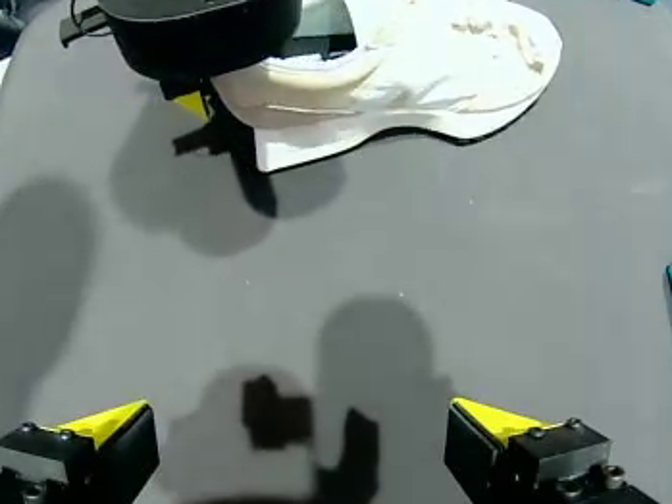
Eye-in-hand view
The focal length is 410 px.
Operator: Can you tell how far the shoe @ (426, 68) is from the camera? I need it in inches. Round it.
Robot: 10
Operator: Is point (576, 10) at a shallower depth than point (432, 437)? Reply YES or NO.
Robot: NO.
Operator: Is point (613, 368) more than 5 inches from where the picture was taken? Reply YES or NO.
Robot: YES.
